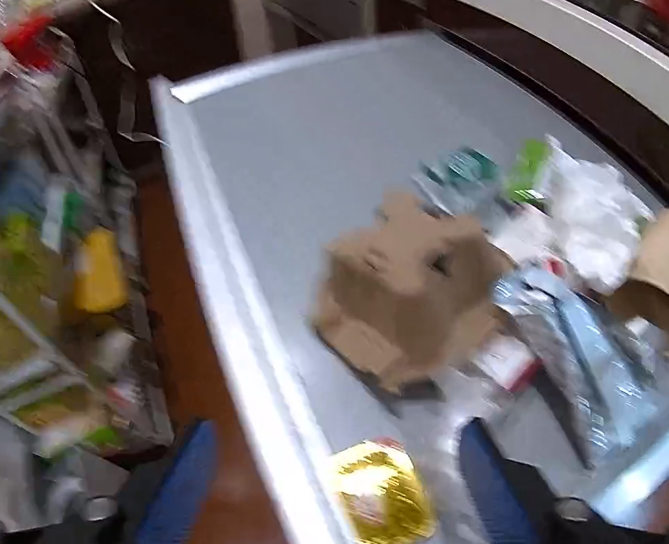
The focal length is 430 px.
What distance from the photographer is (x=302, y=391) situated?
0.216 meters

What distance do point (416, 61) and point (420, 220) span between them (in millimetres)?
345

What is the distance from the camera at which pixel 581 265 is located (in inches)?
8.14

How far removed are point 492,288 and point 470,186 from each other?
0.088 metres

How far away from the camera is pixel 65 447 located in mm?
558

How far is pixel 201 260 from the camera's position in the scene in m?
0.254

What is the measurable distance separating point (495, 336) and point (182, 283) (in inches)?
43.37

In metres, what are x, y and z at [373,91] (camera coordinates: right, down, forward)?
(0.040, -0.190, 0.415)

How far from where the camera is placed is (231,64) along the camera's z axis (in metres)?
1.306

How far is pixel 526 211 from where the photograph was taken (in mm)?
263

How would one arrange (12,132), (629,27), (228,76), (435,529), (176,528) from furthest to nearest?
(12,132) → (228,76) → (629,27) → (435,529) → (176,528)

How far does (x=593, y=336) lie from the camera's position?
0.607 ft

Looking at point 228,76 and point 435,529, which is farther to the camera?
point 228,76

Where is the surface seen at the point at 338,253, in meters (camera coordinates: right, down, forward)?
(0.002, -0.009, 0.209)

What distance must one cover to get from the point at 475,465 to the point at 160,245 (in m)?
1.333

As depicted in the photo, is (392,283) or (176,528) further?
(392,283)

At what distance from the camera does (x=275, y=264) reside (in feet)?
0.898

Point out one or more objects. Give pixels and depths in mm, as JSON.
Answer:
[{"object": "grey table", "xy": [284, 163], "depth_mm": 341}, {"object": "shiny gold foil wrapper", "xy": [385, 505], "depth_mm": 162}, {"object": "stiff moulded cardboard carrier", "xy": [401, 294], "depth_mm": 183}]
